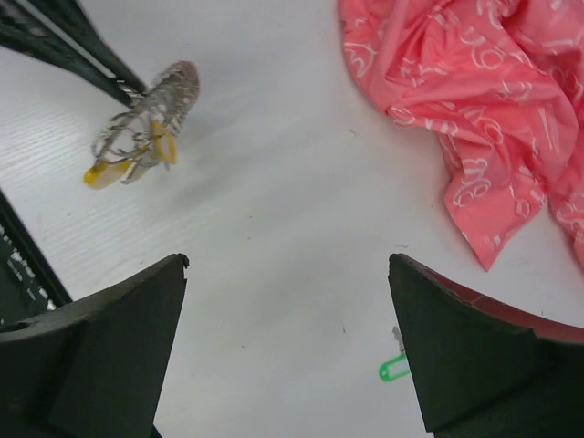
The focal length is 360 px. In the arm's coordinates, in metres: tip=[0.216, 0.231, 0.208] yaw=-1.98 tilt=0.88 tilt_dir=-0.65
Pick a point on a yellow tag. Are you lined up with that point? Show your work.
Yellow tag: pixel (102, 175)
Where the gripper would land if lowered vertically: (230, 228)
Gap right in the image ≈ -0.083 m
Gap up in the image ≈ 0.039 m
Image right, in the arm's axes = (cos(yaw), sin(yaw)) = (cos(-1.98), sin(-1.98)) = (-0.398, -0.917)
Image up, in the arm's axes = (-sin(yaw), cos(yaw)) = (0.917, -0.398)
Move = gap right × image right + gap up × image up = -0.083 × (-0.398, -0.917) + 0.039 × (0.917, -0.398) = (0.069, 0.061) m
New position = tip + move = (0.216, 0.231) + (0.069, 0.061) = (0.285, 0.292) m
Length of the move = √(0.069² + 0.061²) = 0.092 m
Lined up (within 0.02 m)? 0.092 ≥ 0.02, so no
